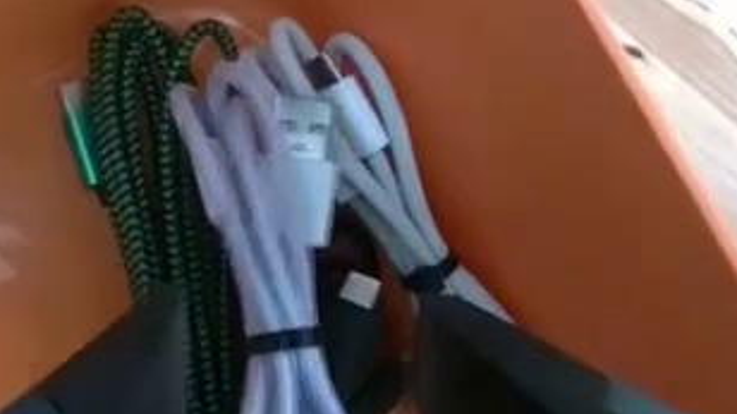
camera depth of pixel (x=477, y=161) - 16.6 cm
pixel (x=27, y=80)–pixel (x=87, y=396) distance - 11.6 cm
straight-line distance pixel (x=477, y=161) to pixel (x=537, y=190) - 1.5 cm
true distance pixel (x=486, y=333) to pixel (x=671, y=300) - 6.6 cm
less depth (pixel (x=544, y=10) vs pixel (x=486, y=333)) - pixel (x=486, y=333)
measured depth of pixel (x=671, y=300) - 14.6 cm
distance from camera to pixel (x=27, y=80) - 16.3 cm
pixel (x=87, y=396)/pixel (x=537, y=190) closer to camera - pixel (x=87, y=396)
